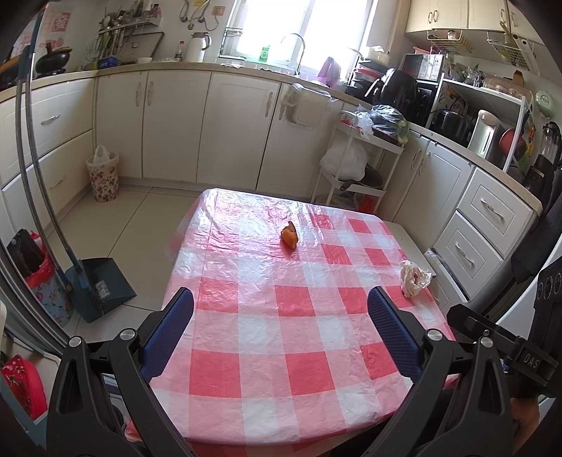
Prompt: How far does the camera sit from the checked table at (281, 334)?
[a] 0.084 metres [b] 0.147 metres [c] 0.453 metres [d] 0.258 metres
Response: [d]

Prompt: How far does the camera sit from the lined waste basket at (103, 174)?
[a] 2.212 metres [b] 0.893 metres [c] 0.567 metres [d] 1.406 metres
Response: [b]

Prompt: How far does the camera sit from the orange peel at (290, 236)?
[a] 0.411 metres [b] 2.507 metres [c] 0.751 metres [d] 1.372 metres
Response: [a]

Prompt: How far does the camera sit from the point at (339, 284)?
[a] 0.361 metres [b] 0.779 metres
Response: [a]

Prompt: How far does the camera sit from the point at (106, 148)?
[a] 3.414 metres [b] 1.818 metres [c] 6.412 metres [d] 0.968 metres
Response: [d]

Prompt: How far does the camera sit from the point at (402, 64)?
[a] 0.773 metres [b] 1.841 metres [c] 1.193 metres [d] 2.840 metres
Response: [c]

